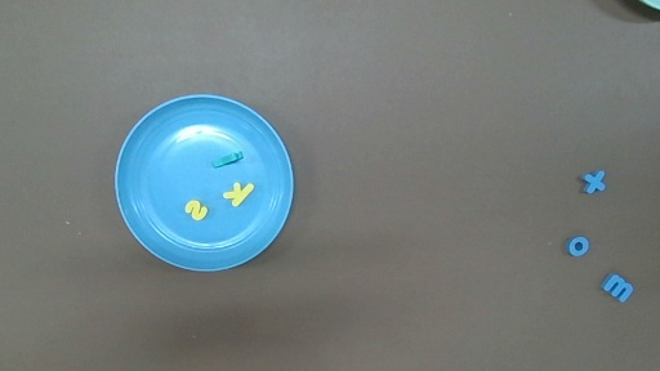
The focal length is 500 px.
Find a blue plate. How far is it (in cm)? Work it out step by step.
Location: (204, 165)
Edges: (141, 120), (267, 245)
Size in pixels = sqrt((267 - 141)^2 + (245 - 120)^2) = 177 px
True size ≈ 19.6 cm
Depth = focal length * true size / size in pixels = 500 * 19.6 / 177 = 55.4 cm
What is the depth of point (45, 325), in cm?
60.4
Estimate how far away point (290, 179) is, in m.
0.558
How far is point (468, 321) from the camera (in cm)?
63.3
